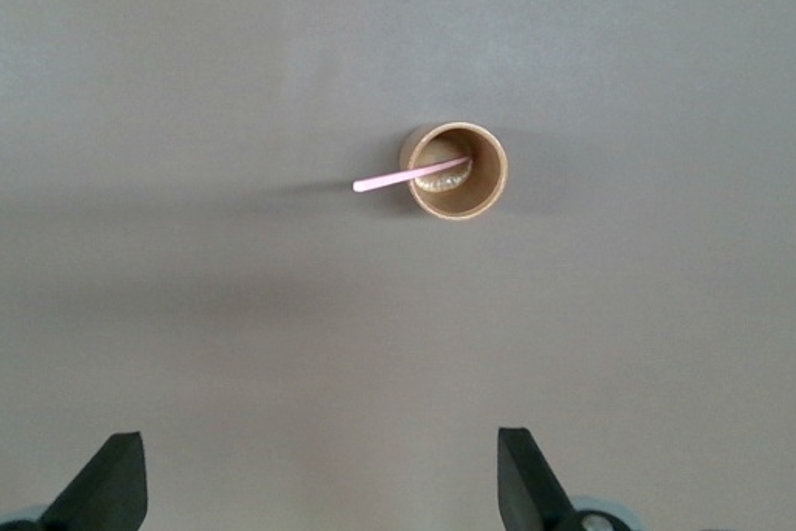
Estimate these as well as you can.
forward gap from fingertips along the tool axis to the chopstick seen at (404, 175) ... 39.0 centimeters
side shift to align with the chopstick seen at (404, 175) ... 5.4 centimeters right
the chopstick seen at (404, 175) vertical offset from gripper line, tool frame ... 5.7 centimeters up
